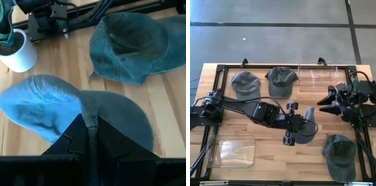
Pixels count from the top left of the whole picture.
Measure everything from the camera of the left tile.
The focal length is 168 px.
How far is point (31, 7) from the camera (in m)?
0.425
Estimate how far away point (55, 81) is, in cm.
11.2
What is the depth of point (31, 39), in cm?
51.2
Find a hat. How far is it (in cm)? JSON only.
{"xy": [49, 105], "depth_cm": 12.4}
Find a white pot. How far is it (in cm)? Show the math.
Pixel: (16, 51)
Opposite edges: (2, 61), (31, 42)
Size in the image = sqrt((31 - 2)**2 + (61 - 42)**2) = 35 px
True size ~ 9.4 cm
Depth = focal length * true size / size in the image = 168 * 9.4 / 35 = 45.1 cm
